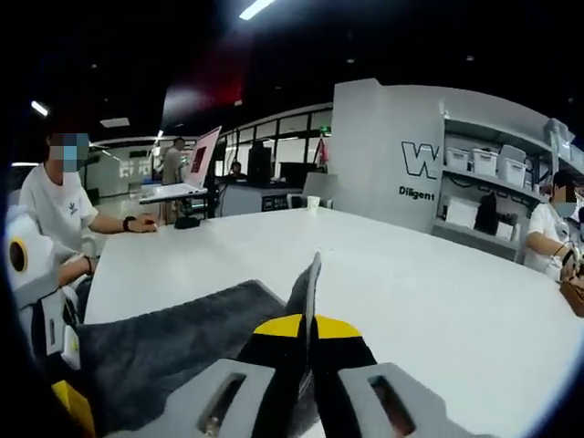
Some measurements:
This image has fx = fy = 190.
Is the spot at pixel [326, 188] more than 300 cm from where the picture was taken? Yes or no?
No
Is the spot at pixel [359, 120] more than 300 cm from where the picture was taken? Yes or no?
No
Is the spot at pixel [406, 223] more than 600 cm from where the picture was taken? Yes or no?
No
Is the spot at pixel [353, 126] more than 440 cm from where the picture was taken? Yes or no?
No
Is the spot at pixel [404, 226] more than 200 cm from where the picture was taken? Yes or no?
Yes
